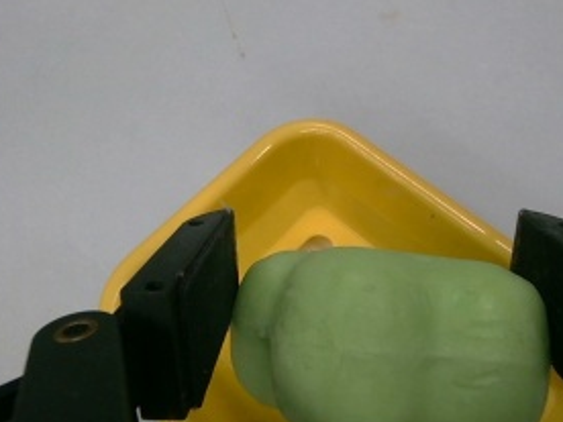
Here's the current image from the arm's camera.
Q: which of the spot at (521, 104) and the yellow tray @ (313, 149) does the camera see from farther away
A: the spot at (521, 104)
Q: Please tell me the depth of the spot at (502, 345) as seen from the camera. Give it in metres.
A: 0.068 meters
Q: How far from the camera would you say the spot at (278, 84) is? Give it in metres.
A: 0.196 meters
Q: How far away from the viewer does the spot at (160, 261) sit? Give it in metres.
A: 0.077 meters
Q: Range to the spot at (531, 406)? Give it in metres.
A: 0.067 meters
Q: distance from camera to the spot at (80, 217)? Give it in metres.
A: 0.182 meters
Q: Based on this photo, what's the distance between the yellow tray @ (313, 149) and the spot at (5, 349)? Give it in metres.
A: 0.125 meters
